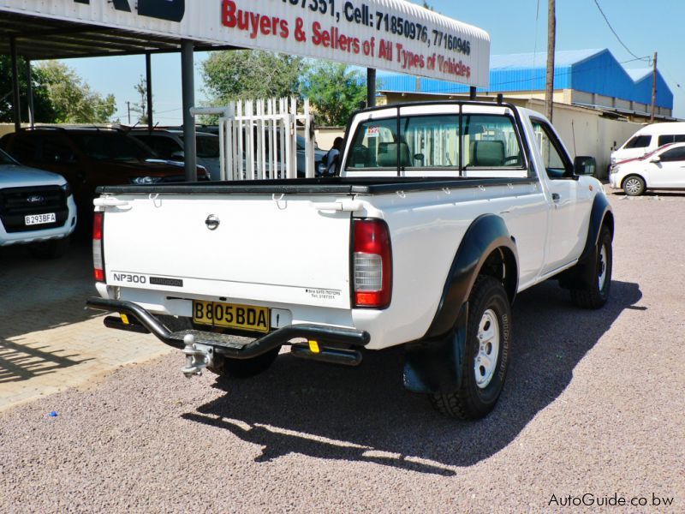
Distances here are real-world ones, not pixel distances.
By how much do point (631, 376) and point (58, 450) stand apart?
12.9 feet

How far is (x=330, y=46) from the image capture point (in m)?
11.5

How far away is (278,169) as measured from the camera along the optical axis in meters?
11.7

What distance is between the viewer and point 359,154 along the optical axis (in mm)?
6492

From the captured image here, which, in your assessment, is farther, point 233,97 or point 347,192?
point 233,97

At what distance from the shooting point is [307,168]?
10008 millimetres

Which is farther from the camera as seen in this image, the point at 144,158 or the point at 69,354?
the point at 144,158

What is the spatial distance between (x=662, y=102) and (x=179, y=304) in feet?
253

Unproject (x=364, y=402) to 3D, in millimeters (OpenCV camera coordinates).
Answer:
(146, 973, 4914)

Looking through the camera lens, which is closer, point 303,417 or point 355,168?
point 303,417

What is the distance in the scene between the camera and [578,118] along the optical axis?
31656 mm

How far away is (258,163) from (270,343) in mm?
6448

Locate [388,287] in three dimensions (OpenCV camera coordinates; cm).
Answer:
(22, 15, 357)

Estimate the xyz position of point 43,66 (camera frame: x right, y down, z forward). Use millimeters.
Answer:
(-29180, -18577, 71438)

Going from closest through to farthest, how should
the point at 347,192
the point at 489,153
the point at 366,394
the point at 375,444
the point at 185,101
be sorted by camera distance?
the point at 347,192 → the point at 375,444 → the point at 366,394 → the point at 489,153 → the point at 185,101

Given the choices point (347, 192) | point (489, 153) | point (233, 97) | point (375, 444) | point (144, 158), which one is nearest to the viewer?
point (347, 192)

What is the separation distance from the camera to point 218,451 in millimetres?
4156

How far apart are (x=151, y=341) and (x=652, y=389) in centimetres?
413

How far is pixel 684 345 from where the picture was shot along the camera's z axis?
20.3ft

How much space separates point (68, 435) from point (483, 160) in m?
3.77

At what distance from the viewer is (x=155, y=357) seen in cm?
603

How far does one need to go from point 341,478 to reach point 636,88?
66905 mm

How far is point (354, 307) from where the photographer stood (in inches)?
142
